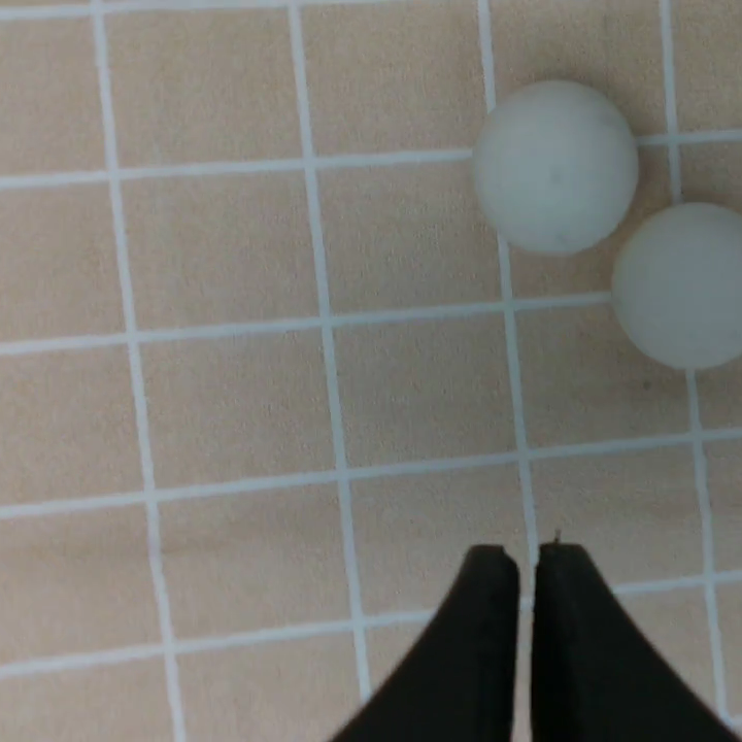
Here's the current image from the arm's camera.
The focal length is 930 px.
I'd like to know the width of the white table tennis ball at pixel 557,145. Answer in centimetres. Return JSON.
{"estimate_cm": 3.8}

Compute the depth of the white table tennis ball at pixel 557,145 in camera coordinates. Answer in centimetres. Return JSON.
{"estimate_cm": 20.6}

